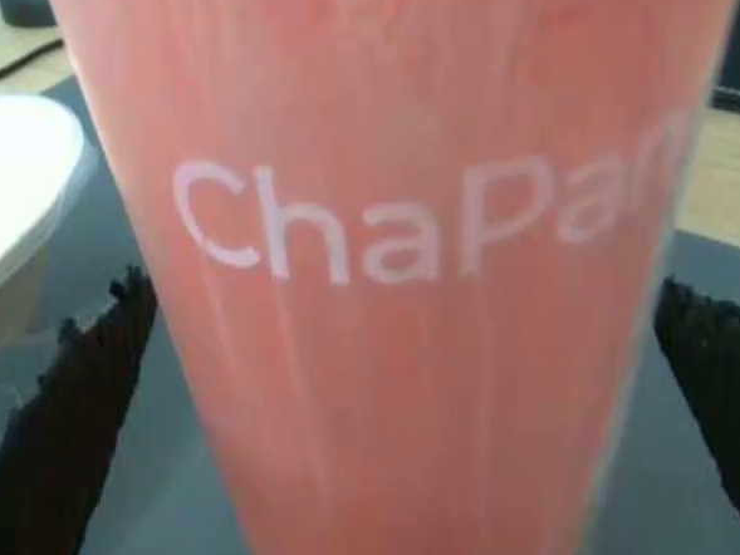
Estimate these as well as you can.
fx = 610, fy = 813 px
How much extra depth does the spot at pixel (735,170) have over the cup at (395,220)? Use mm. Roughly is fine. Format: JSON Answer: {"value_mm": 245}
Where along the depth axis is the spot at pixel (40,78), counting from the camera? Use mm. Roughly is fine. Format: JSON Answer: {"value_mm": 466}
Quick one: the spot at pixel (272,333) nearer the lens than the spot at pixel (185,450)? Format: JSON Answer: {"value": true}
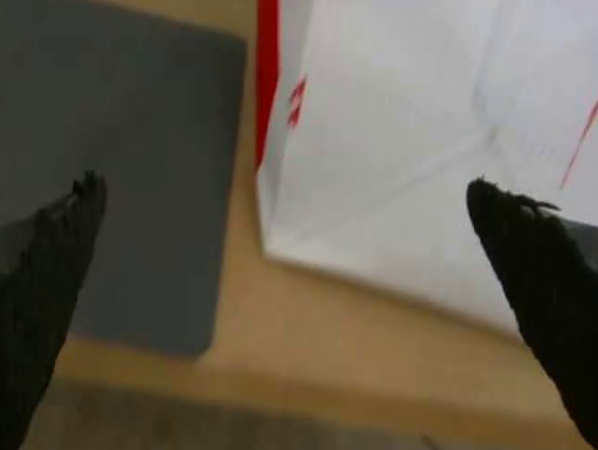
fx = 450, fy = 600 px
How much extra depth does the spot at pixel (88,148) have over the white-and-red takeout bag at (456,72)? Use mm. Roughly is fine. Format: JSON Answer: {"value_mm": 83}
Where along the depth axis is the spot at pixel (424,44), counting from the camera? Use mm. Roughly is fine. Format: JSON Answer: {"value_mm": 230}
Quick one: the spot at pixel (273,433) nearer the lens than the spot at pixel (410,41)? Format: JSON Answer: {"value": false}
